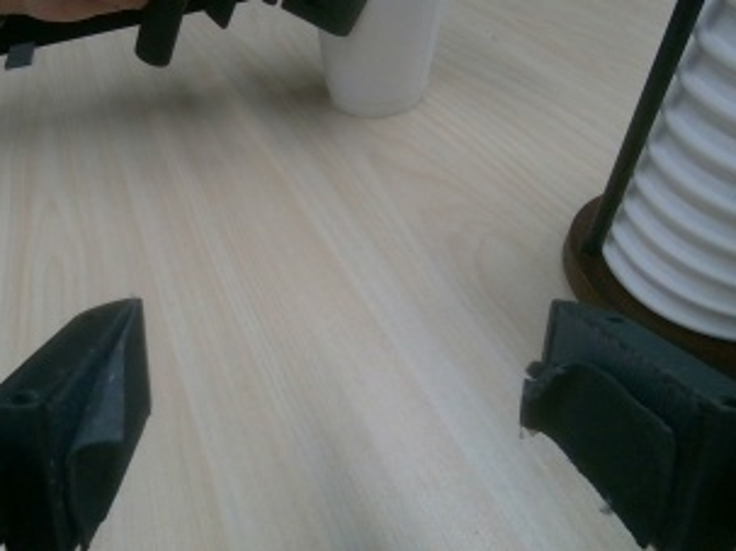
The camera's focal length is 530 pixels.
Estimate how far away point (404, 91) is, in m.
0.311
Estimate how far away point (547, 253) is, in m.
0.232
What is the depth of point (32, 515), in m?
0.066
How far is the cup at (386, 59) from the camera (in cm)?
30.7
